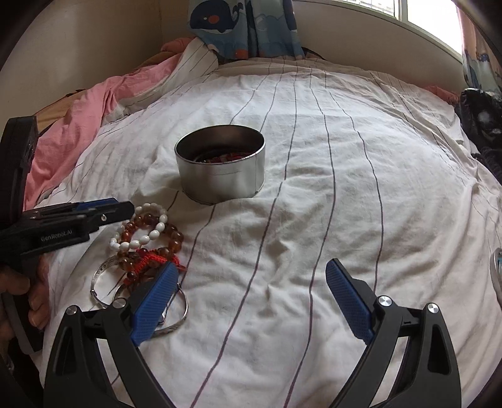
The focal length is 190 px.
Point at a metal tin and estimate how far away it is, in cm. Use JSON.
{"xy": [208, 183], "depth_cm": 17.2}
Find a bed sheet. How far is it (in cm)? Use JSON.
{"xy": [373, 182], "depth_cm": 18.1}
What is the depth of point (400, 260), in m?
0.129
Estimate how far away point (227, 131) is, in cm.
22.6
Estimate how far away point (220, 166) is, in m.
0.159
